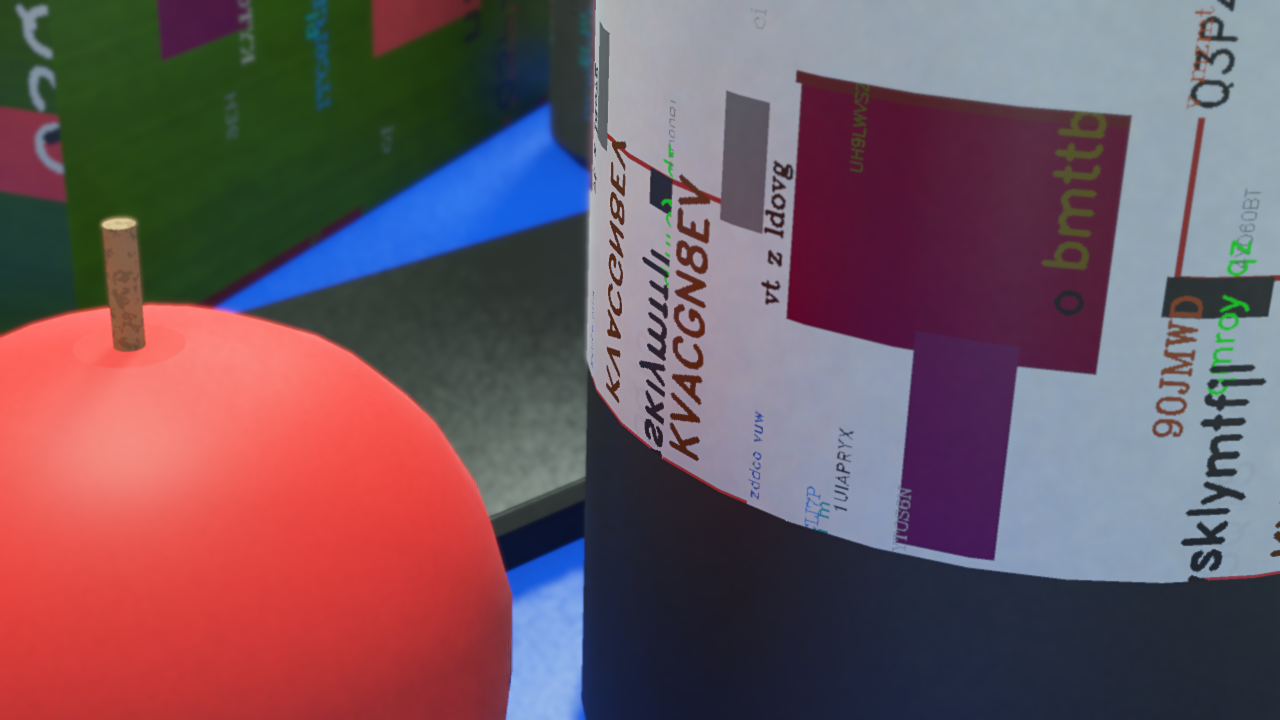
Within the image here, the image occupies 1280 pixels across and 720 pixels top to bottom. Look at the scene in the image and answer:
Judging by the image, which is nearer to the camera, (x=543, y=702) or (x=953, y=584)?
(x=953, y=584)

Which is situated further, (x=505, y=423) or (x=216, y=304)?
(x=216, y=304)

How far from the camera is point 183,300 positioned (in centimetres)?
29.1

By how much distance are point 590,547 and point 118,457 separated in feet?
0.21

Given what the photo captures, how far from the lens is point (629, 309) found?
0.553 feet

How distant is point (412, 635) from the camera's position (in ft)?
0.47

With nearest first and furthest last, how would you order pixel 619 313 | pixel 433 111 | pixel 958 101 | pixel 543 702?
pixel 958 101, pixel 619 313, pixel 543 702, pixel 433 111

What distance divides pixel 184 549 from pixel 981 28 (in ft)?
0.22

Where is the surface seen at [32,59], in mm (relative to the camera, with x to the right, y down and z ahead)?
(-81, -40, 253)

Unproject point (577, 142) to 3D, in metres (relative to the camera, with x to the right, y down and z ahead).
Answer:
(-0.012, -0.042, 0.363)

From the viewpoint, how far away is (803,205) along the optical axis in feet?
0.48

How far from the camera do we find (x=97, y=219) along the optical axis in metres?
0.27

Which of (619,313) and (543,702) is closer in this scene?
(619,313)

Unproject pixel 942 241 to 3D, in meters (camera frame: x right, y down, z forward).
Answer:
(0.023, -0.009, 0.142)

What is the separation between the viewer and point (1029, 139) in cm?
13.7

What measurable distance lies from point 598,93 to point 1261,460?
6.6 centimetres

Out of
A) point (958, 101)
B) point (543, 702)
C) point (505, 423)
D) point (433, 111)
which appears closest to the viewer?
point (958, 101)

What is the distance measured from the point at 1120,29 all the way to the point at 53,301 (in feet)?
0.58

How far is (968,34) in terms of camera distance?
0.14 metres

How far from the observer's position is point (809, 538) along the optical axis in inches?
6.20

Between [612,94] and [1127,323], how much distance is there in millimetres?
50

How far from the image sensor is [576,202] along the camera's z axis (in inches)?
13.90

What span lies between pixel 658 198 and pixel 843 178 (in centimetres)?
2.1
